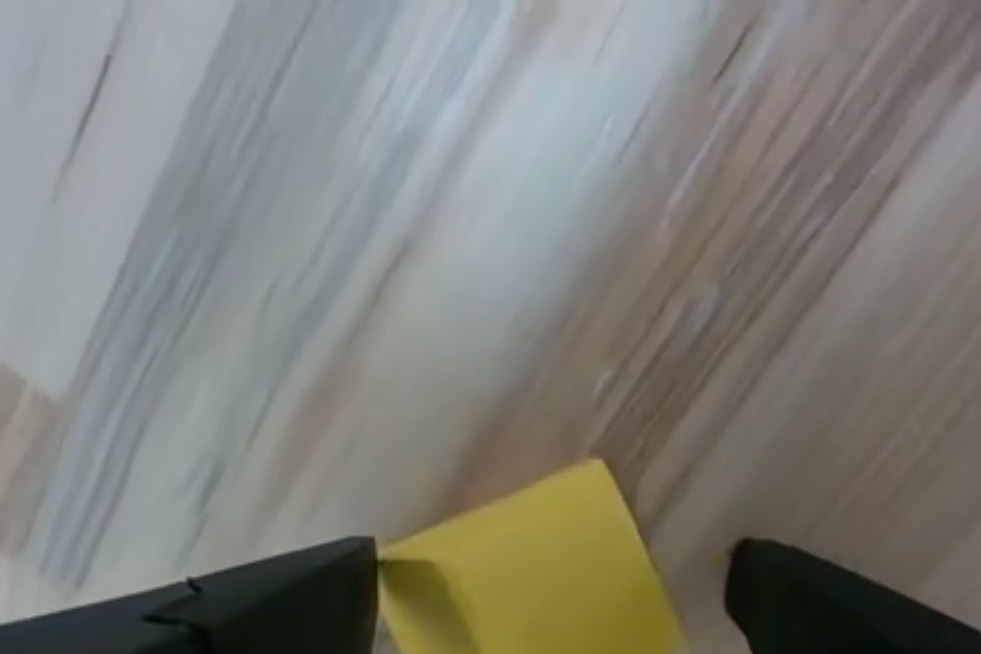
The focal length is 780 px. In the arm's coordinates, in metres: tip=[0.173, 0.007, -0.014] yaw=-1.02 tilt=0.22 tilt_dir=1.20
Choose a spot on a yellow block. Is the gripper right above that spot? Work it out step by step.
Yellow block: pixel (530, 609)
Going straight down, the gripper lands at: (563, 573)
Error right in the picture ≈ -0.004 m
Error up in the picture ≈ -0.005 m
Picture right, in the arm's axes = (cos(yaw), sin(yaw)) = (cos(-1.02), sin(-1.02)) = (0.523, -0.852)
Picture up, in the arm's axes = (-sin(yaw), cos(yaw)) = (0.852, 0.523)
Move = error right × picture right + error up × picture up = -0.004 × (0.523, -0.852) + (-0.005) × (0.852, 0.523) = (-0.006, 0.001) m
Target = tip + move = (0.173, 0.007) + (-0.006, 0.001) = (0.167, 0.008) m
Distance to move = √((-0.006)² + 0.001²) = 0.006 m
Lined up (within 0.02 m)? 0.006 < 0.02, so yes
